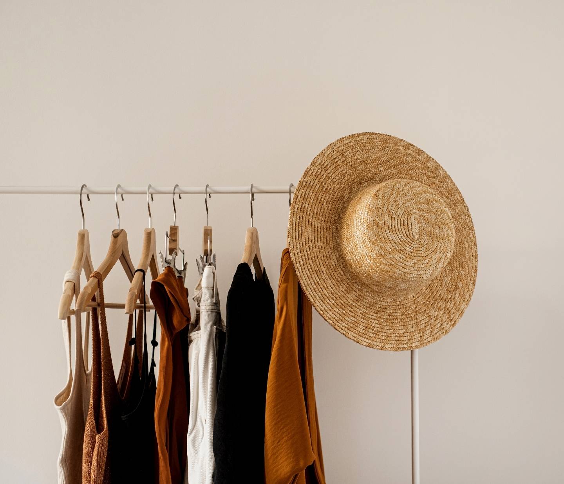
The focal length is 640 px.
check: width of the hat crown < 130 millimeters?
no
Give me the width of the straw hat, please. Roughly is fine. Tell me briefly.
Best guess: 389 millimeters.
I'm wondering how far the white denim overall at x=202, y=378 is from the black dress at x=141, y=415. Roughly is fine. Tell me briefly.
Looks like 129 millimeters.
